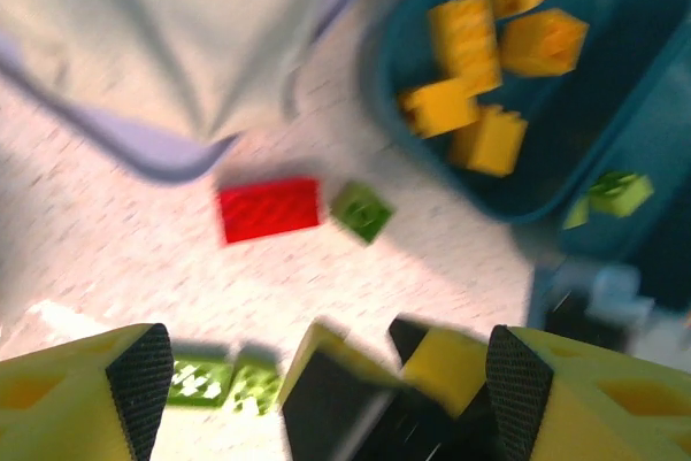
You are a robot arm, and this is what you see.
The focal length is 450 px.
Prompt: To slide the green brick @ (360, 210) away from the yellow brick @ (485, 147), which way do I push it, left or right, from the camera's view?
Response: left

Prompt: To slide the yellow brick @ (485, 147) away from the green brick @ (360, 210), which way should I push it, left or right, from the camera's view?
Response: right

